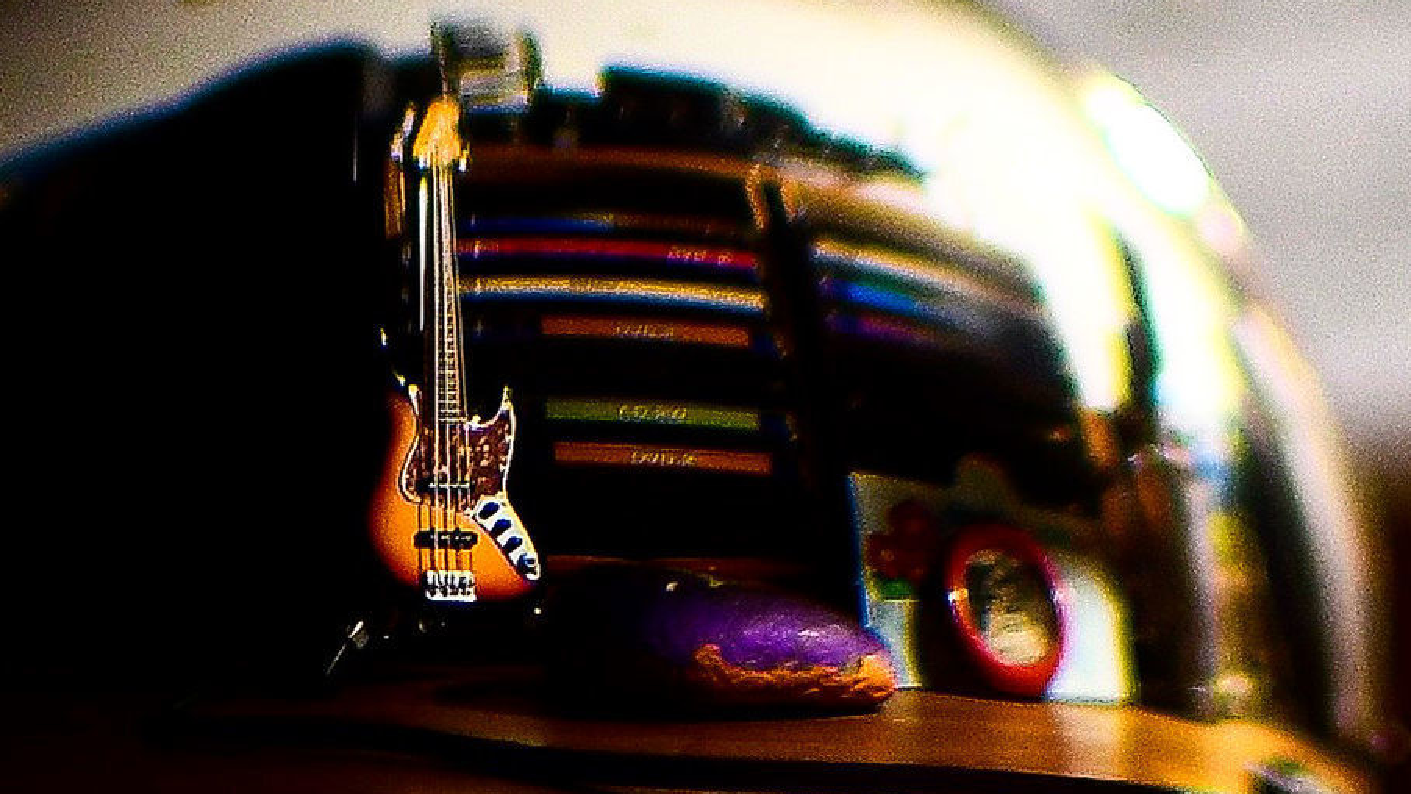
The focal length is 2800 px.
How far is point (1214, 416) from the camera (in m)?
1.092
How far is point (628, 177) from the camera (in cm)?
97.8
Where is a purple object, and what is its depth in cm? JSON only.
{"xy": [716, 644], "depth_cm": 94.5}
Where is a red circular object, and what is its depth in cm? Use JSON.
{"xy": [1005, 607], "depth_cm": 98.4}
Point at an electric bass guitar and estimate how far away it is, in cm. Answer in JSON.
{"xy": [438, 430], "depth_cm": 93.8}
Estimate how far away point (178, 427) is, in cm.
95.2
